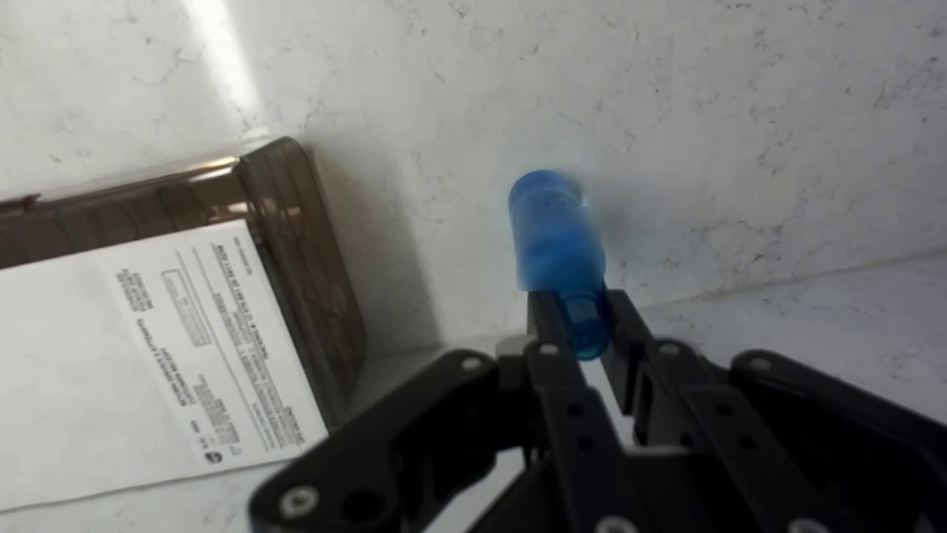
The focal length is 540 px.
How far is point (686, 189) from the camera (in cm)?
27.5
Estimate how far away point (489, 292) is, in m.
0.301
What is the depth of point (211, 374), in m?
0.228
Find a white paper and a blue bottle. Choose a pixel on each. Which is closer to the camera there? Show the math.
White paper: at (156, 393), depth ≈ 23.1 cm
Blue bottle: at (560, 254), depth ≈ 17.7 cm
Depths: 17.7 < 23.1
Closer: blue bottle
